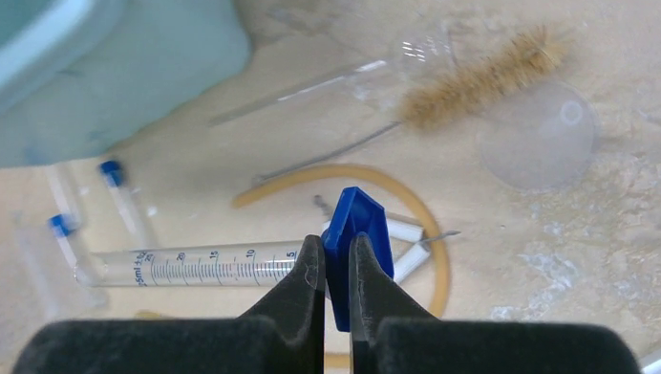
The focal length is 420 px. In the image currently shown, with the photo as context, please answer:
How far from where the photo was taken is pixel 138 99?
0.846 feet

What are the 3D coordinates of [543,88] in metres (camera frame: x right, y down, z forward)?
(0.118, -0.055, 0.228)

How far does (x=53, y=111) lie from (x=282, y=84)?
131 mm

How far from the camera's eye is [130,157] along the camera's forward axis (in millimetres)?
328

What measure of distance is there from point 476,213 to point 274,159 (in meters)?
0.136

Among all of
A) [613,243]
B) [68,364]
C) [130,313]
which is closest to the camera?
[68,364]

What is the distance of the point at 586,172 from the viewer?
222 millimetres

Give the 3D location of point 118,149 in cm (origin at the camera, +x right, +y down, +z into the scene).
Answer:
(-16.7, -2.9, 33.2)

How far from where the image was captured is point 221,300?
305 mm

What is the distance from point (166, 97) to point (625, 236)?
285mm

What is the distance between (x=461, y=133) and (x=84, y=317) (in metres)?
0.337

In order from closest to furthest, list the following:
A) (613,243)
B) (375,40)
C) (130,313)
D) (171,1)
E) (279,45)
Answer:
(171,1) → (613,243) → (375,40) → (279,45) → (130,313)

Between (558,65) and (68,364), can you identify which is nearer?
(68,364)

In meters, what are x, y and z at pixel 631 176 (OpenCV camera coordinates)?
(0.161, -0.006, 0.215)

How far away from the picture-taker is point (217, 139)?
0.300 metres

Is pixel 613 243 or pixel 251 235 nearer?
pixel 613 243

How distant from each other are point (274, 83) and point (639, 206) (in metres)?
0.228

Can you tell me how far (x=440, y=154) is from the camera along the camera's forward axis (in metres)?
0.248

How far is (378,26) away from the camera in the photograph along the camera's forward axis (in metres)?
0.258

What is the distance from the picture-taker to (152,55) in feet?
0.685

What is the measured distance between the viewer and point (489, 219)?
0.240m

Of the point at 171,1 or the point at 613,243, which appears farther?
the point at 613,243

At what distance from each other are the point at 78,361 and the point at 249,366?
13 mm
